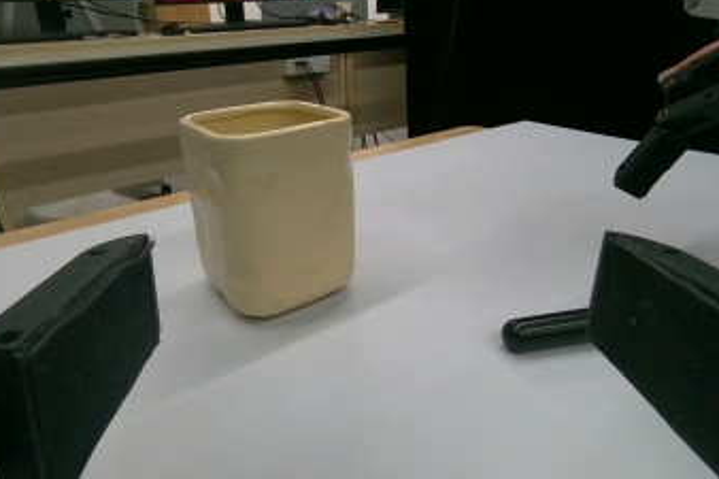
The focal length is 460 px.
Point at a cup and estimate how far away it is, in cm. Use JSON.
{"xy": [266, 150], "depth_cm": 22.5}
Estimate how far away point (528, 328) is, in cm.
22.9
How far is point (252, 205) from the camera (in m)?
0.233
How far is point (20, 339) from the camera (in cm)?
5.8
